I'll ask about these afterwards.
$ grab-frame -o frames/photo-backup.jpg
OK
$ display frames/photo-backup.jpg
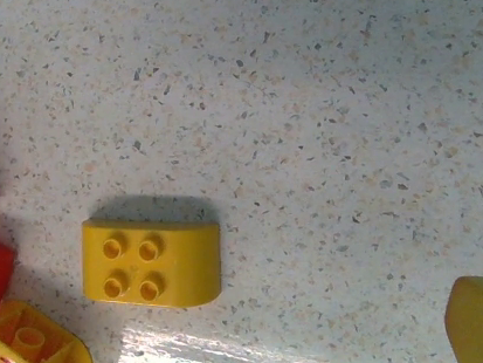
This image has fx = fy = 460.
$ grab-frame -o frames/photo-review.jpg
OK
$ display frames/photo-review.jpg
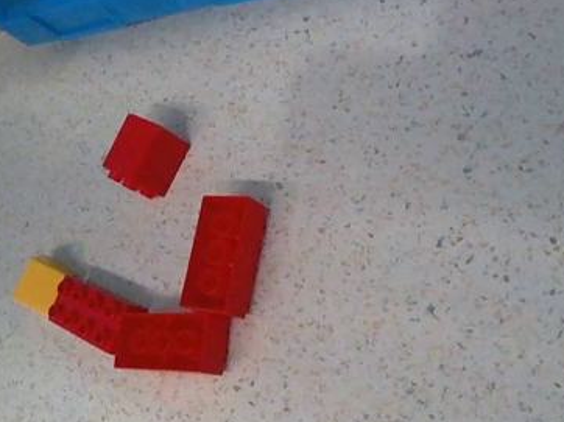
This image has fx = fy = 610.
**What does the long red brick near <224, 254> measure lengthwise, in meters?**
0.063

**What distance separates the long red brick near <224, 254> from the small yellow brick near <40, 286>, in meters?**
0.143

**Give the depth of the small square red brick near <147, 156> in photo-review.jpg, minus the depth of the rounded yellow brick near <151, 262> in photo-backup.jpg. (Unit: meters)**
0.182

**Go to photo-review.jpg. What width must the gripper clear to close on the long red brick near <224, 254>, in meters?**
0.038

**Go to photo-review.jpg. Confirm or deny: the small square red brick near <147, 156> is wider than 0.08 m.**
no

